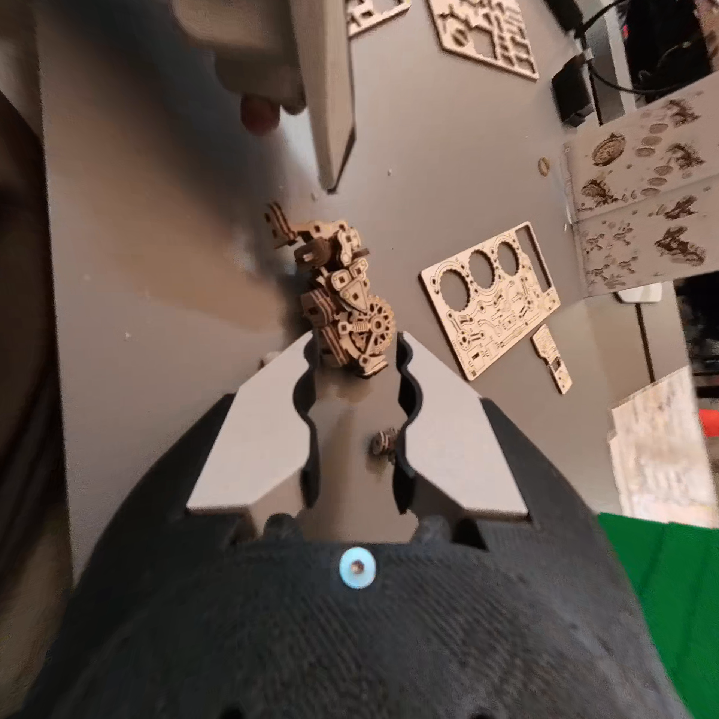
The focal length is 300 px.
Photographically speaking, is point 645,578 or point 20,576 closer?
point 20,576

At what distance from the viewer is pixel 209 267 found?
150 millimetres

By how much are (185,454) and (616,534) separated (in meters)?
0.357

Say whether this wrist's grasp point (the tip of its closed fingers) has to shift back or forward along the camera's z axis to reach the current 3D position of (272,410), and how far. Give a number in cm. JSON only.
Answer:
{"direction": "back", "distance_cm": 6.6}

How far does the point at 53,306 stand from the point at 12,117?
0.260 ft

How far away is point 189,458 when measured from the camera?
7.3 centimetres

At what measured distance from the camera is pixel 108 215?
0.432 ft

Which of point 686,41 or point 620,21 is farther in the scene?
point 620,21

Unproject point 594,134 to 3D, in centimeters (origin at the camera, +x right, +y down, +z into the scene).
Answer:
(24.6, -23.5, 31.6)

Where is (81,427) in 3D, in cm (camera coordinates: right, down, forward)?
(-10.9, 2.7, 11.8)

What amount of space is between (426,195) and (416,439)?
0.219 m

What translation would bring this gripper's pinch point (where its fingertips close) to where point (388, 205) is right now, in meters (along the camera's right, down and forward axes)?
(0.021, -0.095, 0.061)

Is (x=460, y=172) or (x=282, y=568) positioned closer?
(x=282, y=568)

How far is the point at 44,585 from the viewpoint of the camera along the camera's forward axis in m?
0.144

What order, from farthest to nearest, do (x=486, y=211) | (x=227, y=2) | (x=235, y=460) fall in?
(x=486, y=211)
(x=227, y=2)
(x=235, y=460)

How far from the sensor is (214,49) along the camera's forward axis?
0.353ft

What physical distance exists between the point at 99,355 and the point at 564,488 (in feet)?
0.542

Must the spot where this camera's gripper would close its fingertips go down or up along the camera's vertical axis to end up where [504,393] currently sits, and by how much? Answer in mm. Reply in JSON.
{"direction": "down", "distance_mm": 43}

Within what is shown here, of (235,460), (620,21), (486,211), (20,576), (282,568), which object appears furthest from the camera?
(620,21)

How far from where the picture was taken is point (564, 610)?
0.149 feet

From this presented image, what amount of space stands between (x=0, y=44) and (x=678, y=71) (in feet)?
6.898

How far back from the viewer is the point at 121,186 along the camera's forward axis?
5.33 inches

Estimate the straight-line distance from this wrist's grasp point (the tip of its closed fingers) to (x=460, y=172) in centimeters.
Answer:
20.0

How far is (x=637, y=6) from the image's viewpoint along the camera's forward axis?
142.7cm

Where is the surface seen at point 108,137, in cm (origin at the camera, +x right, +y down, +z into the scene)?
(-11.3, -10.0, 13.5)

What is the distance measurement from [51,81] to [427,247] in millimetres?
210

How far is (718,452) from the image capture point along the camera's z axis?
9.272 ft
